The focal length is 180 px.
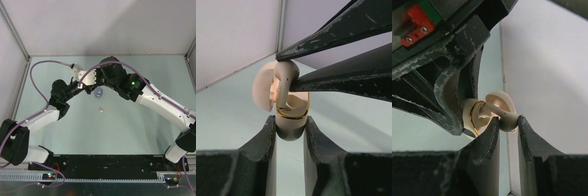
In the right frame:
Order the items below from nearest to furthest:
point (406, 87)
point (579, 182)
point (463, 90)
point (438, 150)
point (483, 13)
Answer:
point (579, 182), point (483, 13), point (406, 87), point (463, 90), point (438, 150)

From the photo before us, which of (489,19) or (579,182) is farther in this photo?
(489,19)

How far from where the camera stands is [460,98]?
0.525 feet

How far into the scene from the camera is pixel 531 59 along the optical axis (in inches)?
23.23

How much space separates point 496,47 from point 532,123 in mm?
307

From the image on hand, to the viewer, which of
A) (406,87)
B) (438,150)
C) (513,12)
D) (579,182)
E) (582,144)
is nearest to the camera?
(579,182)

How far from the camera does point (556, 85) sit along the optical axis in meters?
0.556

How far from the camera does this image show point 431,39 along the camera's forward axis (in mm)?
68

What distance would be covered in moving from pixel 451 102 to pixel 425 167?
8.4 centimetres

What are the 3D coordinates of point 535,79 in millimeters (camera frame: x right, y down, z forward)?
(160, -65, 599)

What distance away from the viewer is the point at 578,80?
19.88 inches

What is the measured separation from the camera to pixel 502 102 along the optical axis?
0.153 m

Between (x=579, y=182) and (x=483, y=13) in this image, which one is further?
(x=483, y=13)

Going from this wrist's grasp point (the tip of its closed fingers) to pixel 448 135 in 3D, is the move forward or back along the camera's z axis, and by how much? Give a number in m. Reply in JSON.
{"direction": "forward", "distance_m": 0.360}

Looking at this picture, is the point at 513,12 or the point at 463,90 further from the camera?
the point at 513,12

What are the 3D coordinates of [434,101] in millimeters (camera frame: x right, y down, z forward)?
(-37, 3, 125)

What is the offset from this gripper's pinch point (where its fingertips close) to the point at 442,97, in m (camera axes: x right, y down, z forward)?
(-0.044, -0.018, -0.042)

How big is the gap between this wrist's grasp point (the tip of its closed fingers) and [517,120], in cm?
1.4

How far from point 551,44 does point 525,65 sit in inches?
4.47

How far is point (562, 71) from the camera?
20.88 inches

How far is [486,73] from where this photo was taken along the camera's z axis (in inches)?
23.31

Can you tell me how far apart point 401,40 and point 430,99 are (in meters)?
0.059

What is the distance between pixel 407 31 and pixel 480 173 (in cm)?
5.4

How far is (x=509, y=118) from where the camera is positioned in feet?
0.446

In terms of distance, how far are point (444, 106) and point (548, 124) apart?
1.840ft

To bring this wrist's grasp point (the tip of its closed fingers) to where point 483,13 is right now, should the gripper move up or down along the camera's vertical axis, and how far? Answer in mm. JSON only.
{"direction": "up", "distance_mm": 62}

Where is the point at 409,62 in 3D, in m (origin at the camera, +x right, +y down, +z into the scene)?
(-0.035, -0.016, 0.082)
